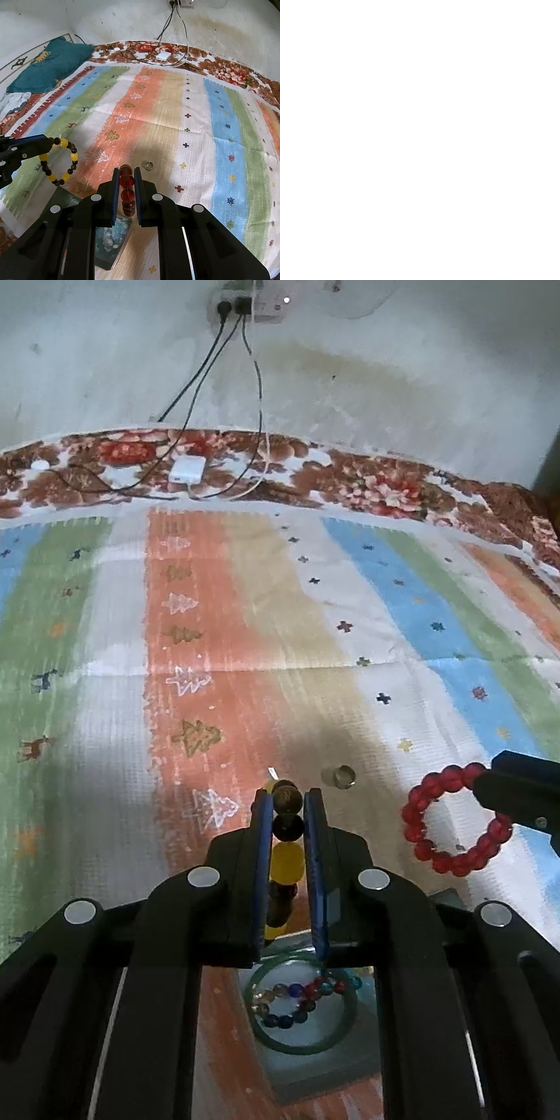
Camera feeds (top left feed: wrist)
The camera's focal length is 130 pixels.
Find the distance between the point at column 109, row 45 and the camera. Give it in cm. Just the number.
84.5
please estimate depth for the point at column 190, row 147
Give it in cm. Just the number.
32.3
Please tell me the depth of the point at column 75, row 65 as seen from the camera. Give it in cm. Just the number.
66.3
Distance of the point at column 233, row 184 from the lens (cm)? Just the number.
25.4
